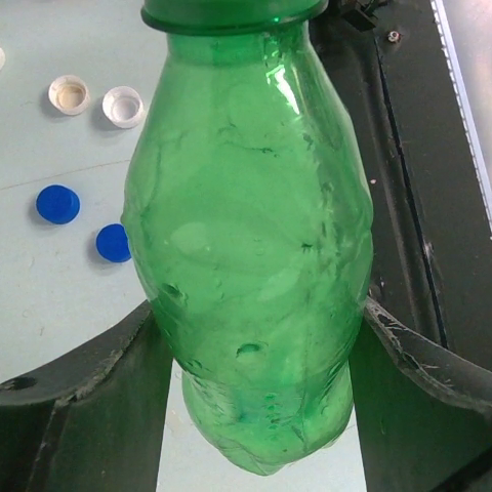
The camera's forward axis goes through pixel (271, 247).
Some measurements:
Where is the green bottle located with respect to the camera? Answer as x, y, z in centimeters, with axes x forward, y right, z up. (8.5, -0.5, 0.2)
